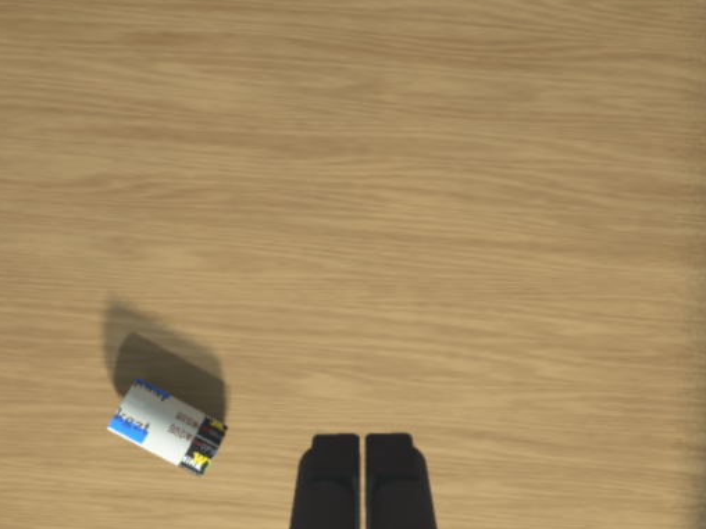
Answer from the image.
Question: Estimate the distance from the camera to the battery at (168, 428).
a: 47.2cm b: 76.8cm
Answer: a: 47.2cm

Question: Find the distance between the spot at (678, 253) and the camera.
a: 21.8cm b: 69.2cm c: 47.1cm d: 32.1cm
Answer: c: 47.1cm

Question: Let me know the depth of the spot at (644, 333).
a: 48.4cm b: 30.9cm
Answer: a: 48.4cm

Question: distance from camera to the spot at (678, 153)?
a: 122.0cm b: 199.4cm c: 74.6cm d: 45.6cm
Answer: d: 45.6cm

Question: How far is the spot at (702, 404) from me, looking through this camera?
a: 102.8cm b: 49.5cm c: 23.8cm
Answer: b: 49.5cm

Question: camera to the spot at (599, 482) distance pls
a: 33.0cm b: 50.9cm
Answer: b: 50.9cm

Question: Would you say the spot at (495, 446) sits under 29cm away from the camera?
a: No b: Yes
Answer: a: No

Question: Distance of the spot at (15, 293) from the lens?
a: 27.5cm b: 86.0cm c: 15.5cm d: 48.6cm
Answer: d: 48.6cm

